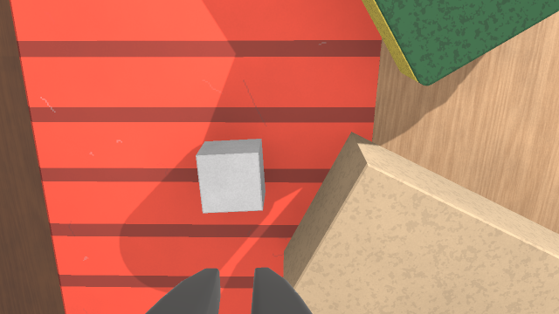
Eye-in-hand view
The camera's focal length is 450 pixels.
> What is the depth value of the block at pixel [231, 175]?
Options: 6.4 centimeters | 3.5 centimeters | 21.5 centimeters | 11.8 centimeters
21.5 centimeters
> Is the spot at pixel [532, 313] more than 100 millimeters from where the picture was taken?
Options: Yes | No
Yes
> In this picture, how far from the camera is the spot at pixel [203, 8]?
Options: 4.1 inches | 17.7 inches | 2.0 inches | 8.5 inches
8.5 inches
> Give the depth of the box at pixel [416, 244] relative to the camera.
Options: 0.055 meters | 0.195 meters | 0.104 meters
0.195 meters
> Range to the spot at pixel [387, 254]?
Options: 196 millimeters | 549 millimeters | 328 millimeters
196 millimeters
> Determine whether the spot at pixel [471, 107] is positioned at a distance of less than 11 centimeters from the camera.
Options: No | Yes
No
